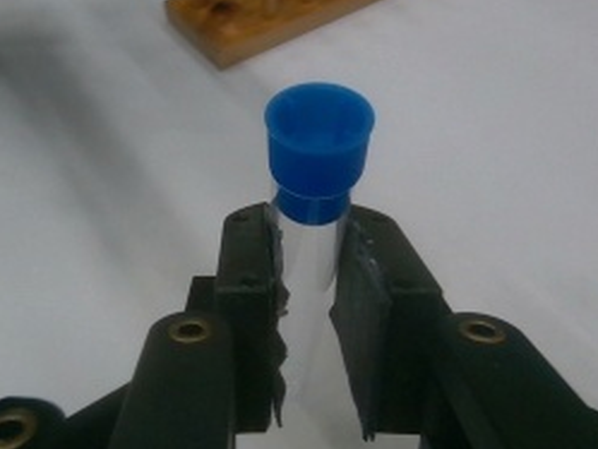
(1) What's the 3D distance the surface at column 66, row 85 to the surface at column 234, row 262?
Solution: About 27.1 centimetres
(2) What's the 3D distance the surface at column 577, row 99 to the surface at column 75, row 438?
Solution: About 33.2 centimetres
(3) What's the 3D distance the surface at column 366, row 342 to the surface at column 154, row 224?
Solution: About 18.3 centimetres
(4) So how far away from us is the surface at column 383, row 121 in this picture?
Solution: About 29.8 centimetres
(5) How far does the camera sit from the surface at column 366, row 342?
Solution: About 8.3 centimetres
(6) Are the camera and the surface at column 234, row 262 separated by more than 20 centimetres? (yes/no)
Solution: No
